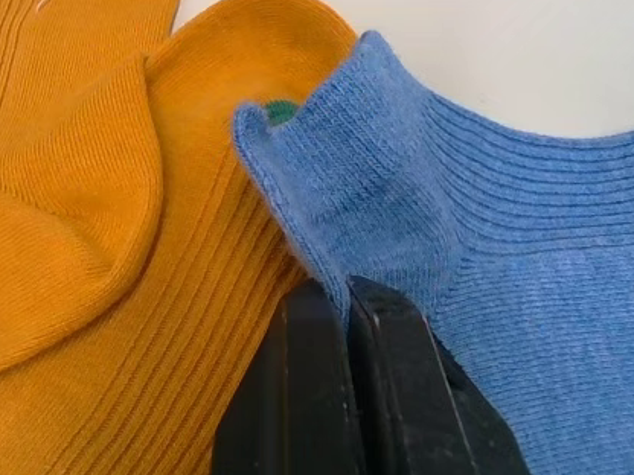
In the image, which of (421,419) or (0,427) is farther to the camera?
(0,427)

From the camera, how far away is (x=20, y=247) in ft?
0.379

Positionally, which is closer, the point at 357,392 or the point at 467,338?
the point at 357,392

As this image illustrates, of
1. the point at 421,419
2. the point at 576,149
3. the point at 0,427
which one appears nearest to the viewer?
the point at 421,419

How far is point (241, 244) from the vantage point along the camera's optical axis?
11.8 centimetres

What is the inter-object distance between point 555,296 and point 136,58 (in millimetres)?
106

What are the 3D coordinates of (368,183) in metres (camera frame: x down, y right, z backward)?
(-0.010, 0.009, -0.107)

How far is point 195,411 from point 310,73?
8.1 centimetres

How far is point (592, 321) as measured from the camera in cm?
11.1

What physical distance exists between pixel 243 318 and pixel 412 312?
0.043m

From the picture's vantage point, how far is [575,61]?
0.489ft

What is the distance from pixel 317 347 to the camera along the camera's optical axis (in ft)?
0.233

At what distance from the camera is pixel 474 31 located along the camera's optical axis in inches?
6.18

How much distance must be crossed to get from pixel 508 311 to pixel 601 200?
34 mm

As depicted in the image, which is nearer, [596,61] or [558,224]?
[558,224]

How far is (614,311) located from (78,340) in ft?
0.324

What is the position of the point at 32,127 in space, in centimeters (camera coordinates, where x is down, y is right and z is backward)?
(-2.6, -6.6, -13.6)

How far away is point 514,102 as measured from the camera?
14.1cm

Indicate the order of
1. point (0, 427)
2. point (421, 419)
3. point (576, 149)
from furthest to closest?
point (576, 149) → point (0, 427) → point (421, 419)

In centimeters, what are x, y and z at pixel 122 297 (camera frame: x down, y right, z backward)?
(1.2, -3.8, -11.5)

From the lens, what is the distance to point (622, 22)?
15.7 centimetres

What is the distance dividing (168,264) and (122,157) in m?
0.026

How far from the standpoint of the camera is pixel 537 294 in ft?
0.368
